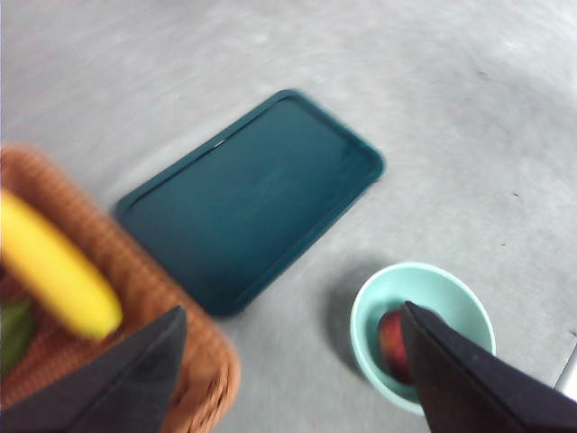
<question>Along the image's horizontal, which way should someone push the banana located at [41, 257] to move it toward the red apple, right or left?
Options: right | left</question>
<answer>right</answer>
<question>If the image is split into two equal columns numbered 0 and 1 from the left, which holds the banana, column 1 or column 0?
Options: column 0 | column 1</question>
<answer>column 0</answer>
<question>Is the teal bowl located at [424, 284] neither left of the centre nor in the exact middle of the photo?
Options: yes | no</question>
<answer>yes</answer>
